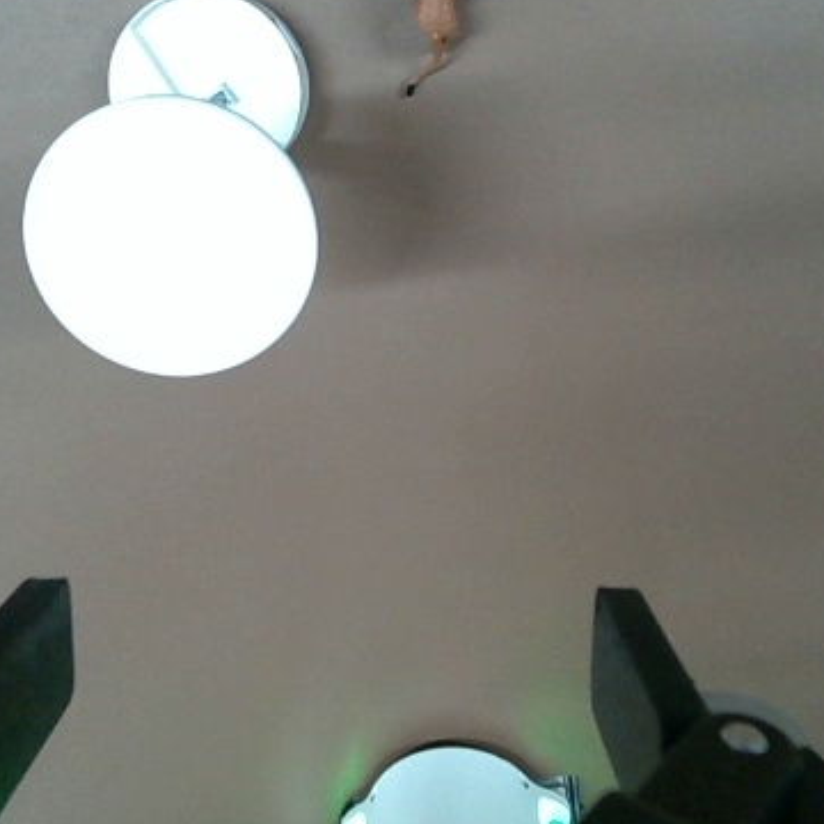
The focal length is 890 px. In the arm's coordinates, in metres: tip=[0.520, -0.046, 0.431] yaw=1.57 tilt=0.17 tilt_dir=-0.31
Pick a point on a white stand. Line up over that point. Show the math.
White stand: pixel (172, 216)
Going straight down, the gripper lands at: (407, 234)
Gap right in the picture ≈ -0.086 m
Gap up in the picture ≈ 0.049 m
Picture right, in the arm's axes = (cos(yaw), sin(yaw)) = (cos(1.57), sin(1.57)) = (0.001, 1.000)
Picture up, in the arm's axes = (-sin(yaw), cos(yaw)) = (-1.000, 0.001)
Move = gap right × picture right + gap up × picture up = -0.086 × (0.001, 1.000) + 0.049 × (-1.000, 0.001) = (-0.049, -0.086) m
Target = tip + move = (0.520, -0.046) + (-0.049, -0.086) = (0.471, -0.132) m
Length of the move = √((-0.049)² + (-0.086)²) = 0.099 m
Lined up to begin with (within 0.02 m)? 0.099 ≥ 0.02, so no
